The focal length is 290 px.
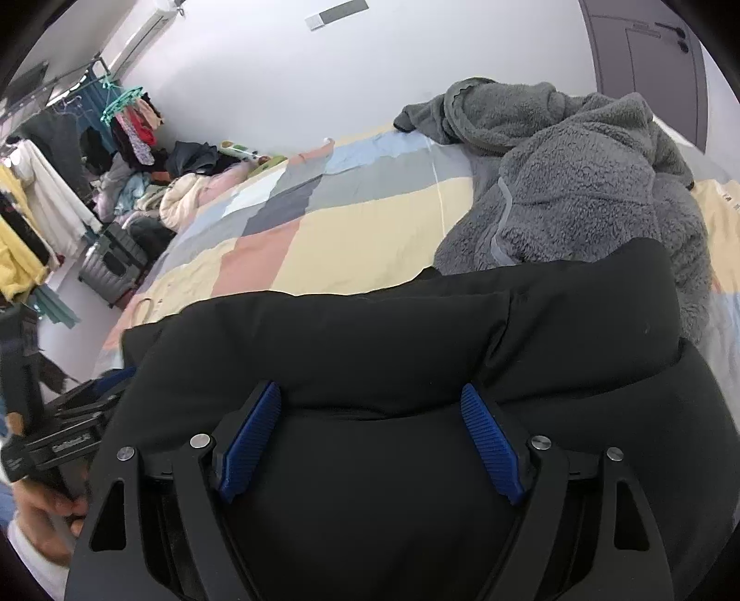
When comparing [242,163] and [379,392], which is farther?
[242,163]

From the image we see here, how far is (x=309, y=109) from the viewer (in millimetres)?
1336

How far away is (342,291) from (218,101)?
5.882ft

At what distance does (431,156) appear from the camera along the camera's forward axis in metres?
0.469

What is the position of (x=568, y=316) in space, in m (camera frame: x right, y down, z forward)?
(0.095, 0.004, 0.109)

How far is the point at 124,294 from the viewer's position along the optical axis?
1.355 metres

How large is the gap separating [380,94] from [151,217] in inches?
61.83

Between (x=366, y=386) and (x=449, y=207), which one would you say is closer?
(x=366, y=386)

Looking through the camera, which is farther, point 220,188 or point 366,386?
point 220,188

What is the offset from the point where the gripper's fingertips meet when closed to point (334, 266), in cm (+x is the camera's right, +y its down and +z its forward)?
(-4.4, -9.2, 24.8)

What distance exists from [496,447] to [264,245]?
503 mm

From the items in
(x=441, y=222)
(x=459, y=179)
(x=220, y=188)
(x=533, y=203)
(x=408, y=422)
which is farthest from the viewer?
(x=220, y=188)

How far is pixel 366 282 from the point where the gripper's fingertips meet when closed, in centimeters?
21.7

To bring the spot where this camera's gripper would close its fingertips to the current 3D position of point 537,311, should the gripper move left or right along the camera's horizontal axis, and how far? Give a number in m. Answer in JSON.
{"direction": "right", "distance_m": 0.077}

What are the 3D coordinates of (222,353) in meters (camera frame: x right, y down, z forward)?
(-0.066, 0.021, 0.118)

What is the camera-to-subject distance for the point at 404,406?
116 millimetres

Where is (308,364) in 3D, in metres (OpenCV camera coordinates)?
(-0.025, 0.025, 0.119)

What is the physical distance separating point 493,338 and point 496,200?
0.758 ft

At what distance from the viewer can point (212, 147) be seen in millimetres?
1447

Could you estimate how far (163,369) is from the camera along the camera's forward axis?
0.106 metres

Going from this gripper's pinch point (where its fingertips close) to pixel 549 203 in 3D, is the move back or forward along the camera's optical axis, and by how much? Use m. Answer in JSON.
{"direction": "forward", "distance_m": 0.090}

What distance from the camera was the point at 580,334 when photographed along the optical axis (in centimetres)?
10.4

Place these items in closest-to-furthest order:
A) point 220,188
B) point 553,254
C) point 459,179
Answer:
point 553,254 → point 459,179 → point 220,188

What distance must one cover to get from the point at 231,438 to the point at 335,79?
67.04 inches

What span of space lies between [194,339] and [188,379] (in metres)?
0.020

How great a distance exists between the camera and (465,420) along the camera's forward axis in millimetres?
108

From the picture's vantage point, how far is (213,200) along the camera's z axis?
2.911ft
